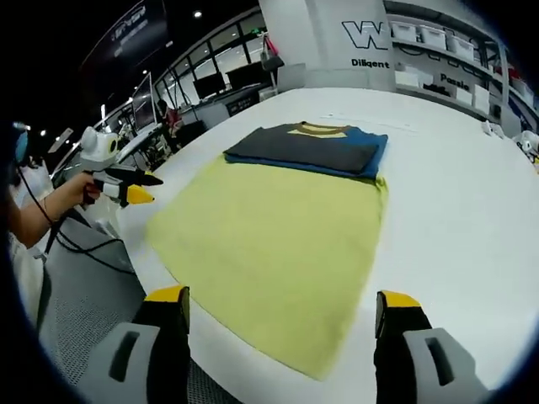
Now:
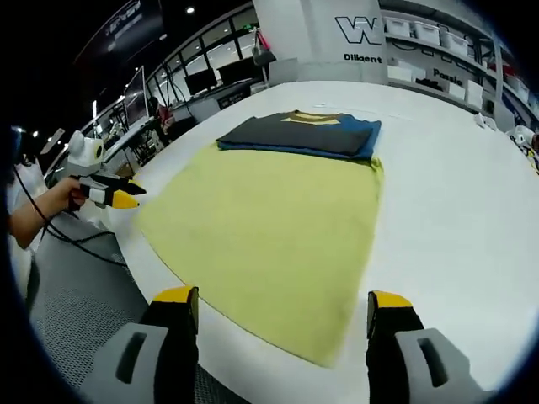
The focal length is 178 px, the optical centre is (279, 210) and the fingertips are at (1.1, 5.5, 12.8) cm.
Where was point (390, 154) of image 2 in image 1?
[395, 171]
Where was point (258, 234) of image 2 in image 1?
[262, 253]
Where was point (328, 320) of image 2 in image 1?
[325, 337]
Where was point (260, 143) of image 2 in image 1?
[267, 157]
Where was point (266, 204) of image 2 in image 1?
[271, 224]
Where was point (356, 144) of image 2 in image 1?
[362, 161]
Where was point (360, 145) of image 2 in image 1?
[366, 162]
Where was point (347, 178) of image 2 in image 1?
[351, 197]
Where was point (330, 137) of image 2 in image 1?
[336, 153]
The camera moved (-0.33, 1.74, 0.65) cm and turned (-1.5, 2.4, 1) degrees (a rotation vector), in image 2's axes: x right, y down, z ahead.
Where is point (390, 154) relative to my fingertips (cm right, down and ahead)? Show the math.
Match in image 1: (395, 171)
Lens distortion: too large to triangulate
Depth ≈ 23.2 cm
Right of the camera ≈ 17.5 cm
Down from the camera ≈ -9.0 cm
From the fingertips = (right, down, depth) - fingertips = (17.5, -9.0, 23.2) - (1.1, 5.5, 12.8) = (16.4, -14.5, 10.4) cm
Between the fingers? no
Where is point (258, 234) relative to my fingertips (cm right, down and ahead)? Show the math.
Match in image 1: (262, 253)
Lens distortion: small
Corrected for the turn = (262, 253) rotated by (1.5, -2.4, -1) degrees = (255, 249)
Shift in y = 249 - 234 = 15 px
Pixels from centre = 249 - 210 = 39 px
Depth = (focal length × move down - pixels from centre × move ahead) / shift = (178 × 1.74 - 39 × 0.65) / 15 = (309.72 - 25.35) / 15 = 284.37 / 15 = 19.0 cm
Right of the camera = (x - centre x) × depth / focal length = (258 - 279) × 19.0 / 178 = -2.2 cm
Down from the camera = (y - centre y) × depth / focal length = (234 - 210) × 19.0 / 178 = 2.6 cm
From the fingertips = (right, down, depth) - fingertips = (-2.2, 2.6, 19.0) - (1.1, 5.5, 12.8) = (-3.3, -2.9, 6.2) cm
Between the fingers? no
